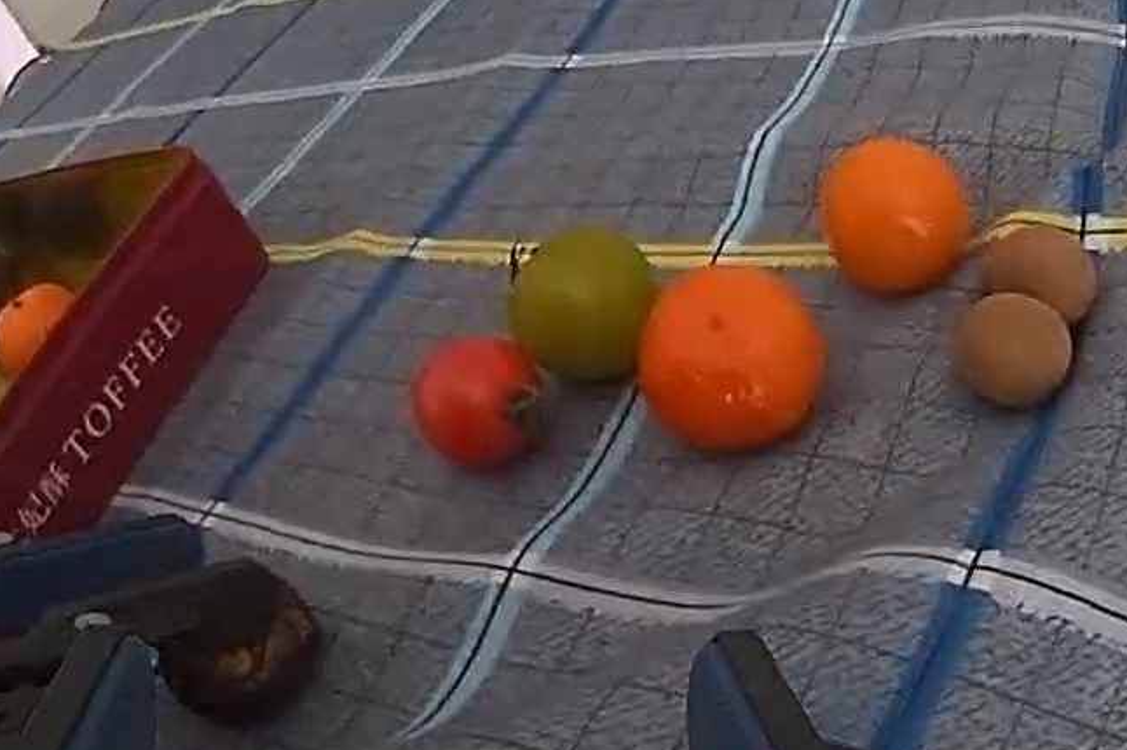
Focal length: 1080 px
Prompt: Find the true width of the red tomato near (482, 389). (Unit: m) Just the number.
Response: 0.032

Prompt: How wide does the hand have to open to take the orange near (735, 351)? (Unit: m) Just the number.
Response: 0.040

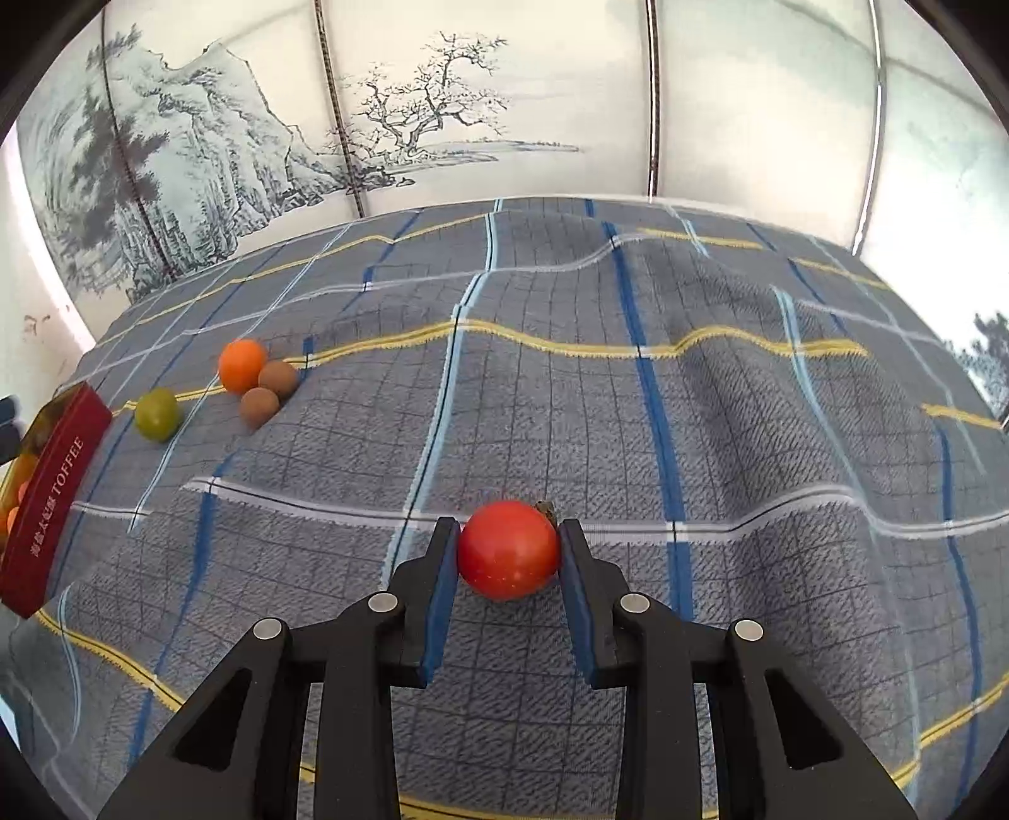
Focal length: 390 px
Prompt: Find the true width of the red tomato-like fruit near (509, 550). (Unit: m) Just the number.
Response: 0.029

